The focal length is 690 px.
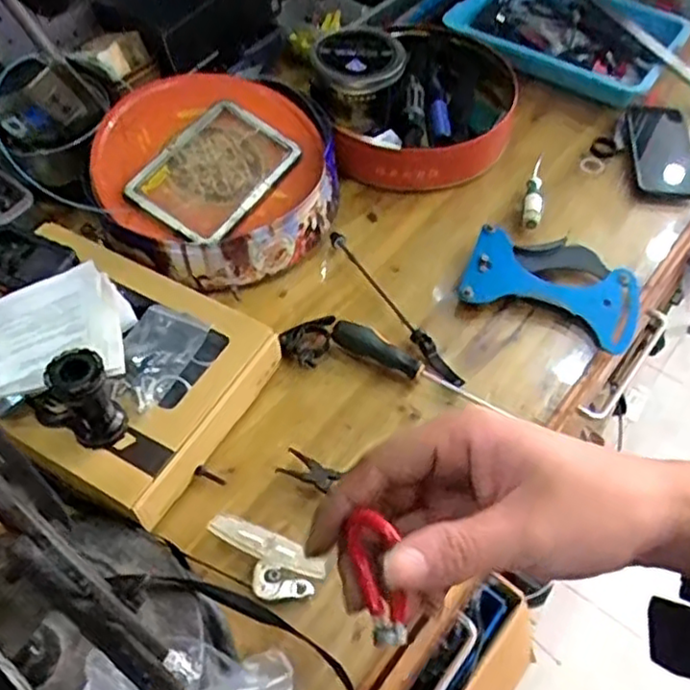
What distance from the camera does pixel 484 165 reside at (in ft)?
2.92

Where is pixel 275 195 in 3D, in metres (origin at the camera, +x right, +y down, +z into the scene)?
(-0.085, -0.181, 0.844)

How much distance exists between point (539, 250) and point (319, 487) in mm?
386

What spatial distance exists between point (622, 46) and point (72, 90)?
66.9 cm

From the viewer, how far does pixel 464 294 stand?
780mm

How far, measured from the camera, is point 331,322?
2.481ft

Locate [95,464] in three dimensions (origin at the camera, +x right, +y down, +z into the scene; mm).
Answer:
(-221, 106, 616)

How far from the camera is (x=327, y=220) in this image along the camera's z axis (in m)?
0.83

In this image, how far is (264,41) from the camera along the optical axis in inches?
39.34

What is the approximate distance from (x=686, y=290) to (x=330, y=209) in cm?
100.9

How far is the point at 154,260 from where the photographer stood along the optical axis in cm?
77.2

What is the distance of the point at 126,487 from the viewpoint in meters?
0.61

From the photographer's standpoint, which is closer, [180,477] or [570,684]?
[180,477]

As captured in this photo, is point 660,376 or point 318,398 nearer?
point 318,398

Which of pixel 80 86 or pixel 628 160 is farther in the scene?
pixel 628 160

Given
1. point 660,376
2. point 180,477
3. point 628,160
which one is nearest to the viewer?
point 180,477

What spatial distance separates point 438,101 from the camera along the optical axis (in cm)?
93.4

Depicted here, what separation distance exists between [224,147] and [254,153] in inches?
1.40

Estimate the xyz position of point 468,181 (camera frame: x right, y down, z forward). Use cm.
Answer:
(15.7, -20.8, 88.1)

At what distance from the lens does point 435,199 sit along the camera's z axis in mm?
880

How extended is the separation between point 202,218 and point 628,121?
22.72 inches

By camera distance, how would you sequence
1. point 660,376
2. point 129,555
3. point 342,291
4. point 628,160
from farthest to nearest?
point 660,376 → point 628,160 → point 342,291 → point 129,555

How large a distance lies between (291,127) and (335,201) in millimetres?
103
